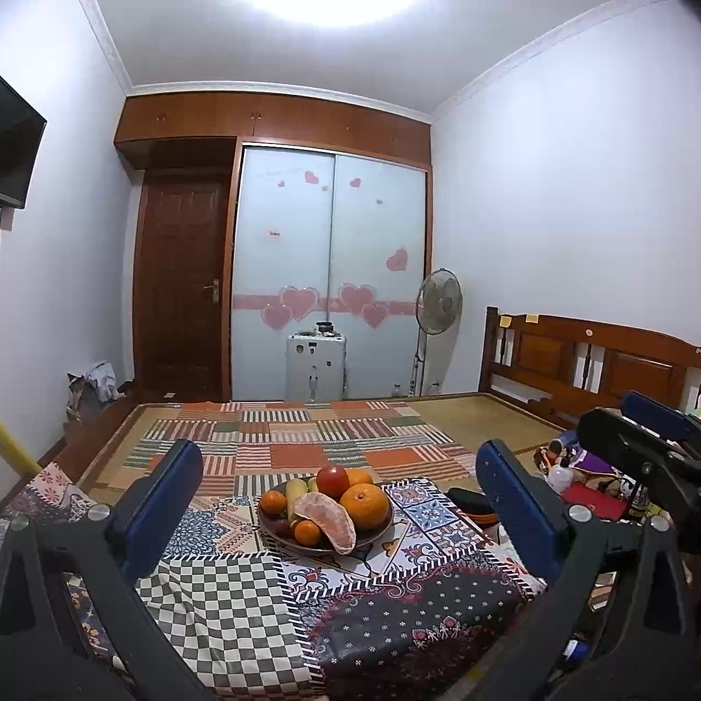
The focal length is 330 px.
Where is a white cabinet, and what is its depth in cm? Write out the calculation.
Position in the image: (316, 367)
Endpoints: (286, 367), (344, 369)
Apparent size = sqrt((344 - 286)**2 + (369 - 367)**2) = 58 px
Actual size ~ 36.6 cm
Depth = focal length * actual size / apparent size = 330 * 36.6 / 58 = 208.2 cm
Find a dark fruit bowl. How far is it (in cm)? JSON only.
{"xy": [372, 537], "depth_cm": 38.1}
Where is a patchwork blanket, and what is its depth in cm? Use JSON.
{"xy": [318, 437], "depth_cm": 119.5}
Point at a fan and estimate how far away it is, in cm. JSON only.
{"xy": [440, 308], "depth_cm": 205.2}
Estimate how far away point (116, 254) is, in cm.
225.4
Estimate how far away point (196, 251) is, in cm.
262.7
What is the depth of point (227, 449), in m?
1.040
